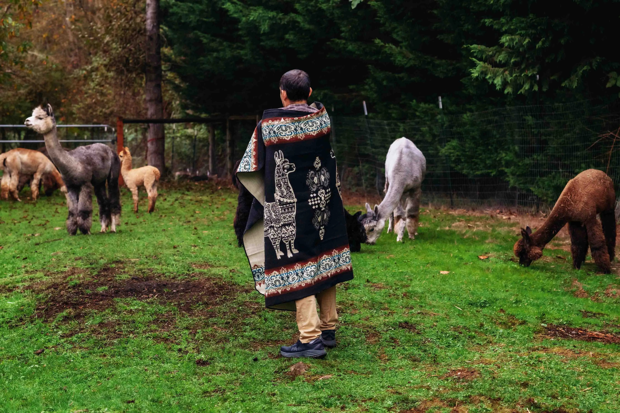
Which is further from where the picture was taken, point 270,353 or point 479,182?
point 479,182

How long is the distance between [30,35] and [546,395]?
2785cm

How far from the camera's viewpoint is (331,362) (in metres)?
4.68

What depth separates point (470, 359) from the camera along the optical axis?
4746 millimetres

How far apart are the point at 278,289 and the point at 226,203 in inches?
442

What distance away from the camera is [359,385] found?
4203mm

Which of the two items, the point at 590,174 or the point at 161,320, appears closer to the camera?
the point at 161,320

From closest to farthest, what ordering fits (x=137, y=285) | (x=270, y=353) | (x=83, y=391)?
(x=83, y=391)
(x=270, y=353)
(x=137, y=285)

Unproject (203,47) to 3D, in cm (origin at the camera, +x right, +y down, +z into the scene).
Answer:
(-331, -497, 1933)

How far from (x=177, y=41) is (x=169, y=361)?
54.1 ft

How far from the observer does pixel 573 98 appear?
38.2ft

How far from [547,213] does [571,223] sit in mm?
4264

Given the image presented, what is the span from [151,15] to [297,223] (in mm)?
16775

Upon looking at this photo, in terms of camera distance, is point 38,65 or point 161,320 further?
point 38,65

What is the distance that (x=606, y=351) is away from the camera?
16.1ft

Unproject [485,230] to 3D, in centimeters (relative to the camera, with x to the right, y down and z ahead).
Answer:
(310, 43, 1095)

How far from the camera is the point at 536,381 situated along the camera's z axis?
13.6 ft

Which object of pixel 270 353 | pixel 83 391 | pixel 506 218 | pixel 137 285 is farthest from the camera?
pixel 506 218

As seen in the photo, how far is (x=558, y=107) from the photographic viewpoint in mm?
11656

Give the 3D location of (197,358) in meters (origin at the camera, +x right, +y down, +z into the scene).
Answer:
(-0.87, 1.18, 4.84)

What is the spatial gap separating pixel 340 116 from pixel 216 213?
5403mm

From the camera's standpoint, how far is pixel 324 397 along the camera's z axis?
13.1 ft

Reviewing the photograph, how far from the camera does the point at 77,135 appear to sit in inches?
998
